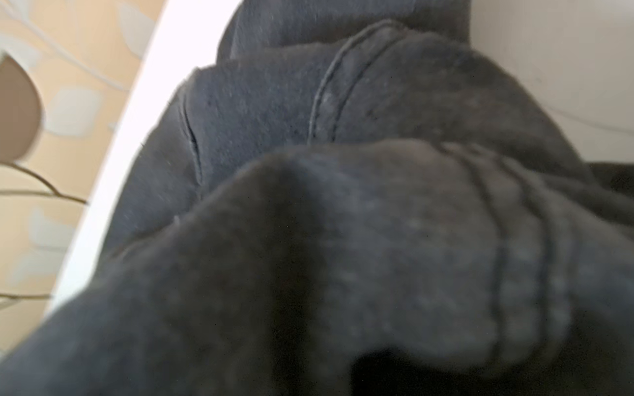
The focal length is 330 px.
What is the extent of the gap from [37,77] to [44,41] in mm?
38

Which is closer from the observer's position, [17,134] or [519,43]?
[519,43]

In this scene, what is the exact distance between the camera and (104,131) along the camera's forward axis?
1.375 ft

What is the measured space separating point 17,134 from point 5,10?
0.398ft

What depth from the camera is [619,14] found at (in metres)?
0.101

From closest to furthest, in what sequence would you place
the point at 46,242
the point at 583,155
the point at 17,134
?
the point at 583,155 → the point at 17,134 → the point at 46,242

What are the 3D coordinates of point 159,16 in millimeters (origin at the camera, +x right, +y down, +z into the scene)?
(-198, -213, 410)

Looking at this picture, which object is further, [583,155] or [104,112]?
[104,112]

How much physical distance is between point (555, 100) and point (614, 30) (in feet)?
0.075

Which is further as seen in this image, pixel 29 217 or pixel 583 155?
pixel 29 217

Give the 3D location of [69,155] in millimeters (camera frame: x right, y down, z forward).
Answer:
(-314, -50, 406)

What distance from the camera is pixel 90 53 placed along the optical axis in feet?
1.260

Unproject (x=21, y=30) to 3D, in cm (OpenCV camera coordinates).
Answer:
(-31.9, -16.9, 34.6)

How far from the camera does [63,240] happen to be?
436mm

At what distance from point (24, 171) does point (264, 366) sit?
47.8 centimetres

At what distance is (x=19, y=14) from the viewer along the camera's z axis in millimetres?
341

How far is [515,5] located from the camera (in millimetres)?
117

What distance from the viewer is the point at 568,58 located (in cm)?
10.6

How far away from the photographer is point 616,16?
0.335 feet

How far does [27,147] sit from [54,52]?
11.0cm

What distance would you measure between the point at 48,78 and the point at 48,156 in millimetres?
87

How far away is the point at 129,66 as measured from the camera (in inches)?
16.17

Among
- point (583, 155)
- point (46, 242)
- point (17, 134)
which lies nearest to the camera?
point (583, 155)
